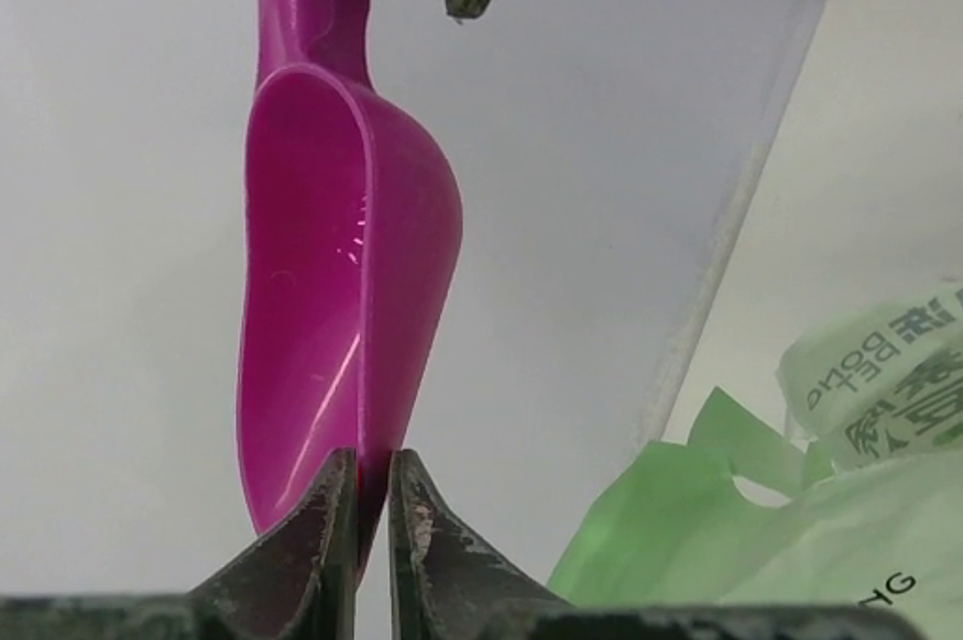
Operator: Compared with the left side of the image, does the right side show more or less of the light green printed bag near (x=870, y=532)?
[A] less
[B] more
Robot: [B] more
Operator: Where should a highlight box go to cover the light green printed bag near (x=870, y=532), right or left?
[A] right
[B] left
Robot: [A] right
